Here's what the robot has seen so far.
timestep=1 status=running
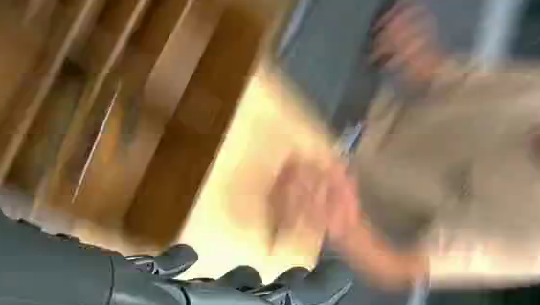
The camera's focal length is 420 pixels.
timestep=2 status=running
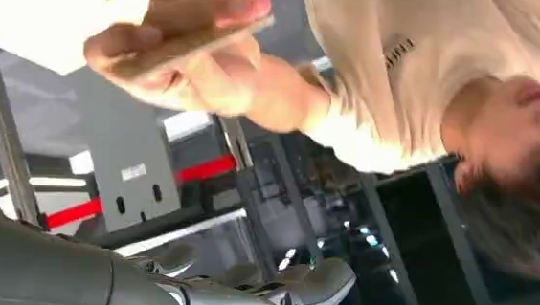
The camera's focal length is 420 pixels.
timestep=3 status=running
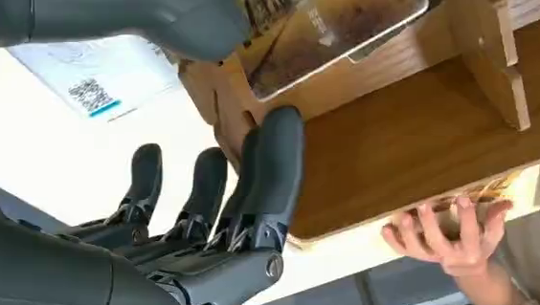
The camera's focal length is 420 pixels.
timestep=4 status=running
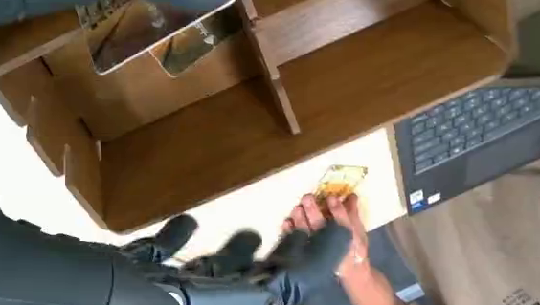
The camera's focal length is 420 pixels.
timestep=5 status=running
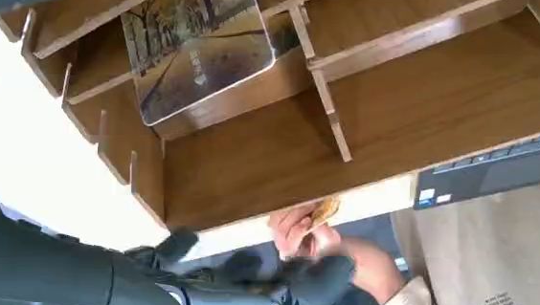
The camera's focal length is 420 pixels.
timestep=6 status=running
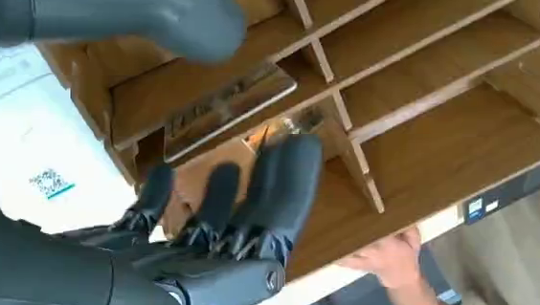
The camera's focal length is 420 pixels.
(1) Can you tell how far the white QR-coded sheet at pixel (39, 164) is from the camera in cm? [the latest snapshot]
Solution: 24.0 cm
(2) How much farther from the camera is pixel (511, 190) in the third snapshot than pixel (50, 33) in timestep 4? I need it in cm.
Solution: 31.2 cm
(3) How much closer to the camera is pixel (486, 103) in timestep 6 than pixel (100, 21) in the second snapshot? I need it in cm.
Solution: 30.4 cm
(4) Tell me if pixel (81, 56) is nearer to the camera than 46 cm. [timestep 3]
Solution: yes
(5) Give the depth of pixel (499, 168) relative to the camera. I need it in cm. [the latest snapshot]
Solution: 21.4 cm
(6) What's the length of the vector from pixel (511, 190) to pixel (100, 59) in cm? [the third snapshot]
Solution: 44.0 cm
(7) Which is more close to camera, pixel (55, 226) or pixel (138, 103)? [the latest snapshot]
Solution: pixel (138, 103)
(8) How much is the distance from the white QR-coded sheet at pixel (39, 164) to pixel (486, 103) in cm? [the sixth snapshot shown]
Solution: 26.2 cm
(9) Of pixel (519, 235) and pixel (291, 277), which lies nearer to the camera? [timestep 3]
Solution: pixel (291, 277)
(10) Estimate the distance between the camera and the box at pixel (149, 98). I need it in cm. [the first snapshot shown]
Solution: 36.0 cm
